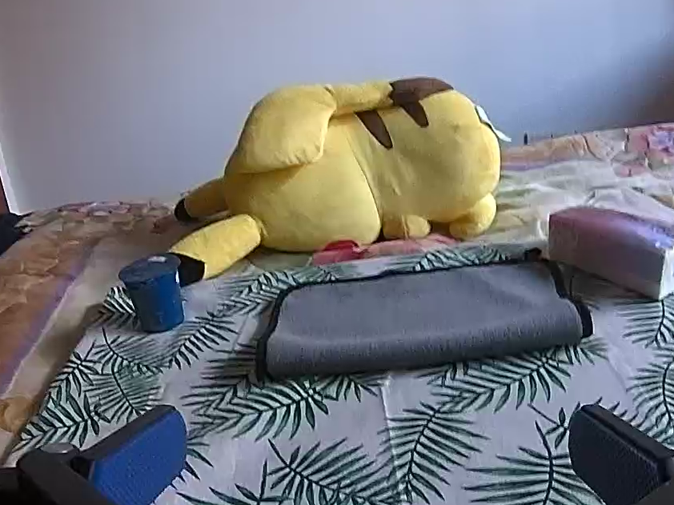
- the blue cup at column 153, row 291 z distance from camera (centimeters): 58.9
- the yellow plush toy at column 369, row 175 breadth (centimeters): 22.4
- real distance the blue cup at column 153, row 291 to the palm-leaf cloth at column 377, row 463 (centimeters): 32.0
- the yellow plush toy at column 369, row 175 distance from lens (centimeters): 80.7
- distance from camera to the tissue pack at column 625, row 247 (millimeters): 589
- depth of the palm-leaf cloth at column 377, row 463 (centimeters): 40.6
